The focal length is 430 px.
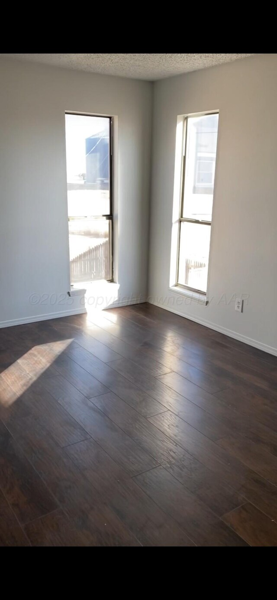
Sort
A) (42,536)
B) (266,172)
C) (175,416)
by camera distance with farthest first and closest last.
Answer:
(266,172), (175,416), (42,536)

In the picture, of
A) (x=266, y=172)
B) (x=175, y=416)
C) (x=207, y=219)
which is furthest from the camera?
(x=207, y=219)

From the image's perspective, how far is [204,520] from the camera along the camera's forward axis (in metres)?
1.90

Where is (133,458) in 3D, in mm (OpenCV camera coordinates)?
(-24, 845, 2305)

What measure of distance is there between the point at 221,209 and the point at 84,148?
1547 millimetres

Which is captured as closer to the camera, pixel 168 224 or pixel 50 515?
pixel 50 515

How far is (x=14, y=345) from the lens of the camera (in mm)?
3803

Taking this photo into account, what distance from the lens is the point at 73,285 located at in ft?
15.3

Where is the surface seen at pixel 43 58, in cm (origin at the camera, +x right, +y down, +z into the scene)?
(-79, -199, 357)

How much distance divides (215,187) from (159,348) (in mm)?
1570

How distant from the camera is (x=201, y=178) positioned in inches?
168

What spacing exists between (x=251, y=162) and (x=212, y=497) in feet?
8.79

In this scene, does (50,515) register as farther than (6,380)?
No

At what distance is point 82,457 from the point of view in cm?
232

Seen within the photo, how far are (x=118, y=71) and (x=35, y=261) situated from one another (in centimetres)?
196

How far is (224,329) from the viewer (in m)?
4.18

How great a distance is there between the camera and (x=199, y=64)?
3.73m

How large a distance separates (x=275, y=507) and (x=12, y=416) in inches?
62.8

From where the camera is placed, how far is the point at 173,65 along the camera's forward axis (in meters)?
3.79

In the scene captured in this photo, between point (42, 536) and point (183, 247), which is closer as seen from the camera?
point (42, 536)

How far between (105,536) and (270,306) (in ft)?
7.93

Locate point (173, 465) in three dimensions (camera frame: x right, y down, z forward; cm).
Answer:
(18, 86, 225)

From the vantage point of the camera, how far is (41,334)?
4086 mm
